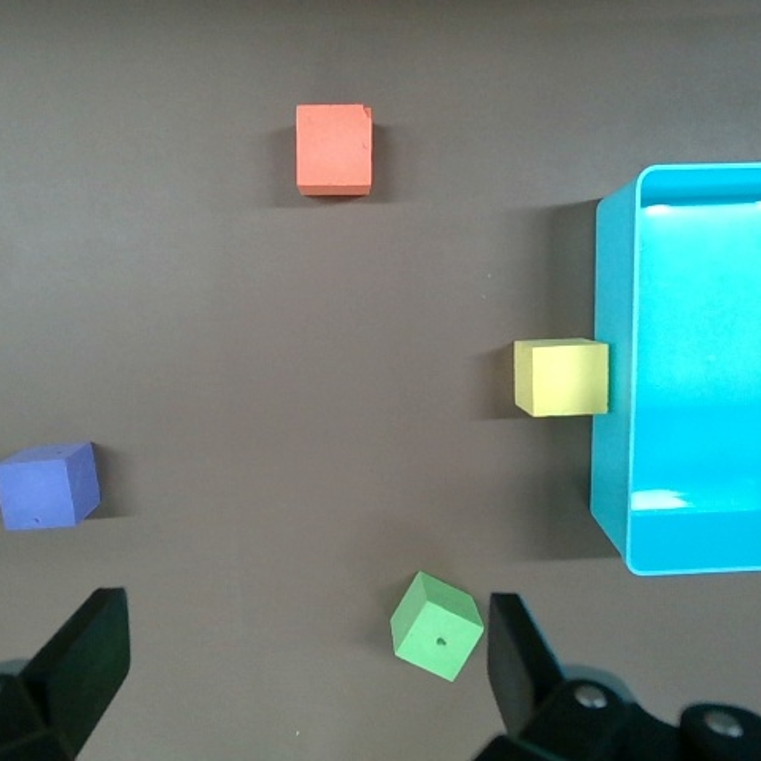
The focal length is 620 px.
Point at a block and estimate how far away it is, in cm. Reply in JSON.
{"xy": [436, 622], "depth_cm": 54.5}
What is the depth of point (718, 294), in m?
0.558
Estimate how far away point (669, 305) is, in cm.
56.0
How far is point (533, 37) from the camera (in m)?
0.525
